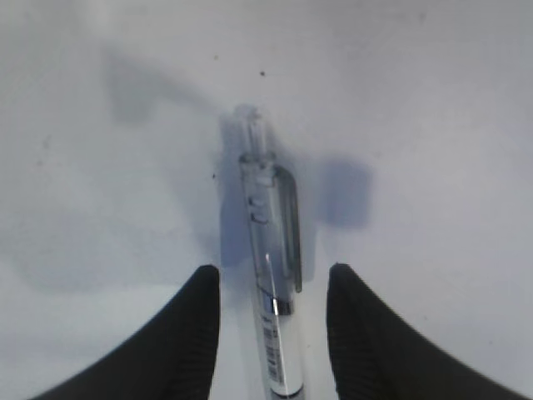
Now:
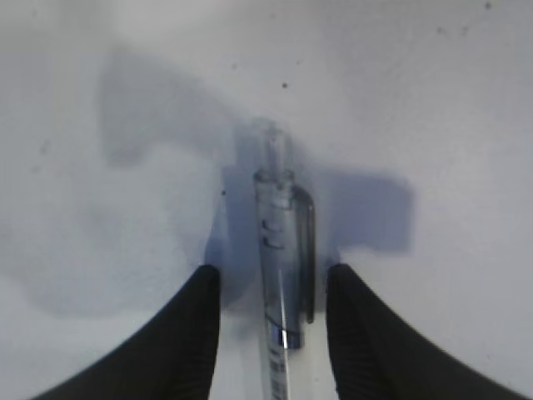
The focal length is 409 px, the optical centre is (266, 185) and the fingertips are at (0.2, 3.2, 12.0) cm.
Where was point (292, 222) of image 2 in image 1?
[276, 197]
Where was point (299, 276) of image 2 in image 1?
[285, 247]
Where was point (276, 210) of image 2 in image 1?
[261, 188]
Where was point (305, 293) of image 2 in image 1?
[291, 264]
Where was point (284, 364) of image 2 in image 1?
[276, 330]
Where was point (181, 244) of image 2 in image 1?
[179, 224]
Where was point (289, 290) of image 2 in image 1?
[276, 261]
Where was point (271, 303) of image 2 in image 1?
[261, 274]
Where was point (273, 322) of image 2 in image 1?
[264, 291]
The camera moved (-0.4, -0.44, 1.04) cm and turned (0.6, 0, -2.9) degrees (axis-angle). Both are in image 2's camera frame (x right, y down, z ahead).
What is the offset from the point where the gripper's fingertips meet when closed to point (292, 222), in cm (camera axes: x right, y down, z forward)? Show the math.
Match in image 1: (276, 197)
Lens distortion: small
Without the rotation = (276, 197) rotated by (-0.6, 0, 2.9) degrees = (275, 202)
Disparity in y = 202 − 222 = -20 px
Pixels from centre = 202 − 185 = 17 px
Depth = (focal length × move down − pixels from centre × move ahead) / disparity = (409 × (-0.44) − 17 × 1.04) / (-20) = (-179.96 − 17.68) / (-20) = -197.64 / (-20) = 9.9 cm
Right of the camera = (x − centre x) × depth / focal length = (292 − 266) × 9.9 / 409 = 0.6 cm
Down from the camera = (y − centre y) × depth / focal length = (222 − 185) × 9.9 / 409 = 0.9 cm
Offset = (right, down, depth) − fingertips = (0.6, 0.9, 9.9) − (0.2, 3.2, 12.0) = (0.4, -2.3, -2.1) cm
If I closed now, would that point be between the fingertips? no
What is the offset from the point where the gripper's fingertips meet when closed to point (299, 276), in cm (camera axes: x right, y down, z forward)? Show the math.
Match in image 1: (285, 247)
Lens distortion: small
Without the rotation = (285, 247) rotated by (-0.6, 0, 2.9) degrees = (282, 252)
Disparity in y = 252 − 276 = -24 px
Pixels from centre = 252 − 185 = 67 px
Depth = (focal length × move down − pixels from centre × move ahead) / disparity = (409 × (-0.44) − 67 × 1.04) / (-24) = (-179.96 − 69.68) / (-24) = -249.64 / (-24) = 10.4 cm
Right of the camera = (x − centre x) × depth / focal length = (299 − 266) × 10.4 / 409 = 0.8 cm
Down from the camera = (y − centre y) × depth / focal length = (276 − 185) × 10.4 / 409 = 2.3 cm
Offset = (right, down, depth) − fingertips = (0.8, 2.3, 10.4) − (0.2, 3.2, 12.0) = (0.6, -0.9, -1.6) cm
If I closed now, would that point be between the fingertips? maybe
